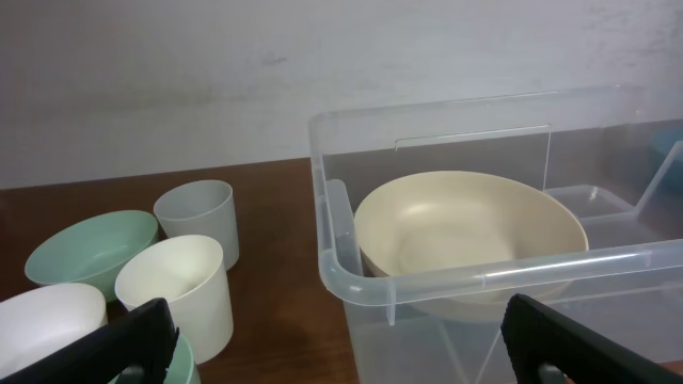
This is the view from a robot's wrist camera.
<question>my fingertips and the container at (560,140), less than 0.7 meters apart?</question>
<answer>Yes.</answer>
<question>What's the sideways correction so the jaws line up with the cup at (195,218)?</question>
<answer>0.136 meters left.</answer>
<question>Is the cup at (195,218) beyond where the jaws end up after a 0.5 meters advance along their pointing direction?</question>
<answer>No.</answer>
